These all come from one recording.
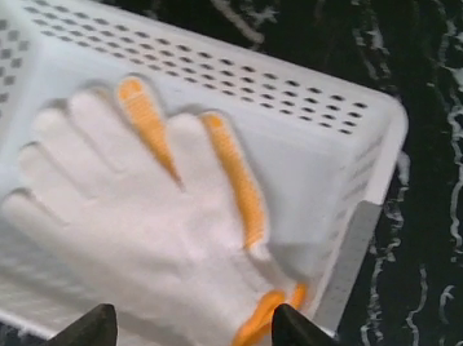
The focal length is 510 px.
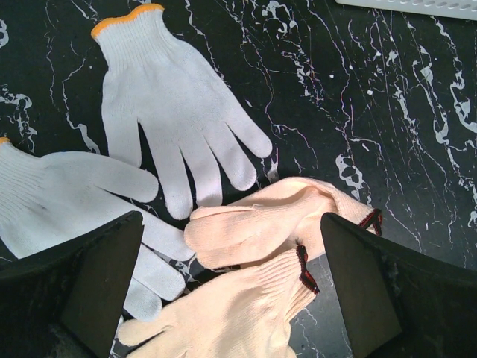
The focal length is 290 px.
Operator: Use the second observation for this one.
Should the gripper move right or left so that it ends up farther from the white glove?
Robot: right
